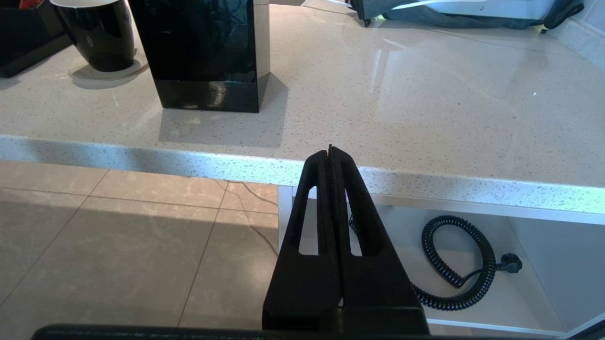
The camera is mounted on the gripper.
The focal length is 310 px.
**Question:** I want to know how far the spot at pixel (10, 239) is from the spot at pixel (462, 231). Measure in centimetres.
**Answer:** 149.8 centimetres

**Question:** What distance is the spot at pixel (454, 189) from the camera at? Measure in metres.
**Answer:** 0.309 metres

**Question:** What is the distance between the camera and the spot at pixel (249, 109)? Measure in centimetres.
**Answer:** 37.0 centimetres

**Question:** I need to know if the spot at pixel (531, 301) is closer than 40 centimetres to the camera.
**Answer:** no

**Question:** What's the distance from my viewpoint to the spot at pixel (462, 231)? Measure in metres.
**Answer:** 0.611 metres

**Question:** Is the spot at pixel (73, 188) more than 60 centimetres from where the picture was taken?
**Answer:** yes

